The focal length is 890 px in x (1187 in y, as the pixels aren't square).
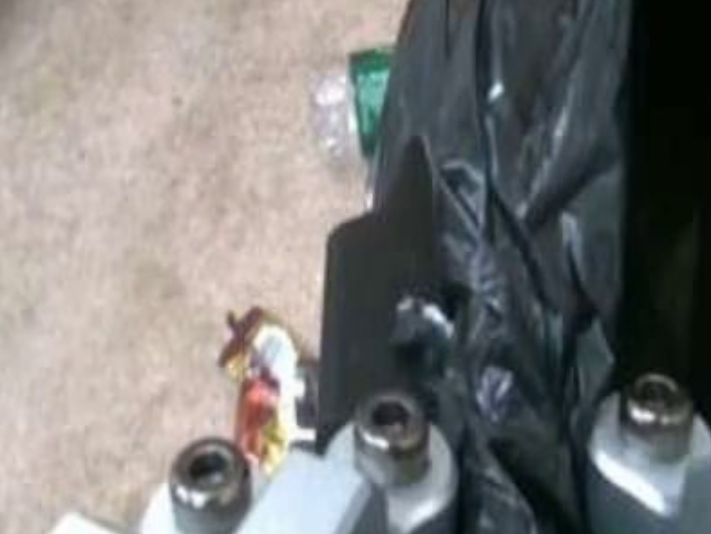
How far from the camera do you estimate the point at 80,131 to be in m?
0.735

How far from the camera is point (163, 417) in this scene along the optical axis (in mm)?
553

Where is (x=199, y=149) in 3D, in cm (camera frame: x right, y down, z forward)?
(-12.1, -6.9, 68.3)

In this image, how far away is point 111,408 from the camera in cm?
56.6

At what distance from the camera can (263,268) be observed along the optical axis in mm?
600

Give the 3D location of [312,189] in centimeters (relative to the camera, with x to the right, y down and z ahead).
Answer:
(-3.1, -4.2, 63.1)

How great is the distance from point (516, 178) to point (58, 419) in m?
0.509

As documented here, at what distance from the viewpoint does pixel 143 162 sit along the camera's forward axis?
69.1 centimetres

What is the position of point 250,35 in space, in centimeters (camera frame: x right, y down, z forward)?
(-9.0, -14.9, 75.2)

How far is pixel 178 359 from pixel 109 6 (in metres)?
0.364

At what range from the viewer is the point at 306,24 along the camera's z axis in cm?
73.9

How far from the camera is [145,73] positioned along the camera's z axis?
0.758 metres

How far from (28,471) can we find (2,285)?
0.469ft

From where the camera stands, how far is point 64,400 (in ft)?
1.902

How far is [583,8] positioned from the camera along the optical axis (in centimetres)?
11.7
